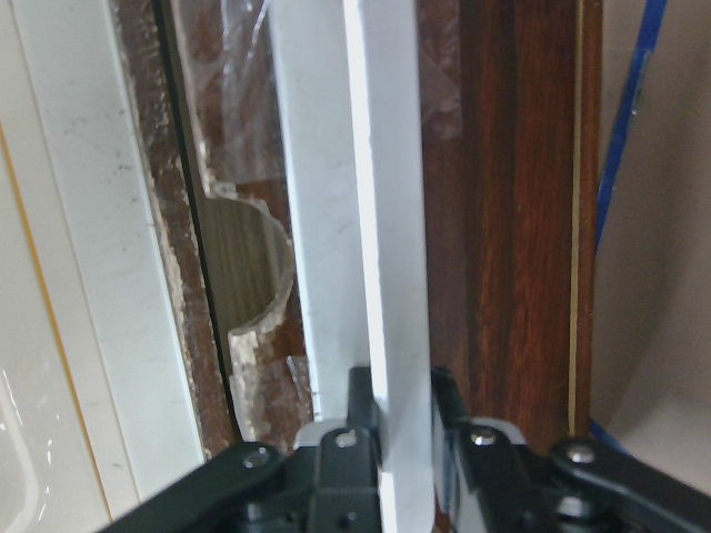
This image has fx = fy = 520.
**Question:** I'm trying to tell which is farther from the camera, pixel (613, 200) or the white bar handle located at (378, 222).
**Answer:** Pixel (613, 200)

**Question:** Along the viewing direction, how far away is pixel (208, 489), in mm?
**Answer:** About 94mm

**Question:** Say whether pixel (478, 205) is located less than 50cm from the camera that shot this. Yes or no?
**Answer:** Yes

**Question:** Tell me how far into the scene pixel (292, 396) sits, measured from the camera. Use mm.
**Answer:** About 202mm

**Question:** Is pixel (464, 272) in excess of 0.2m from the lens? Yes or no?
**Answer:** Yes

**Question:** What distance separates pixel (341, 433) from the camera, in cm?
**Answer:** About 11.1cm

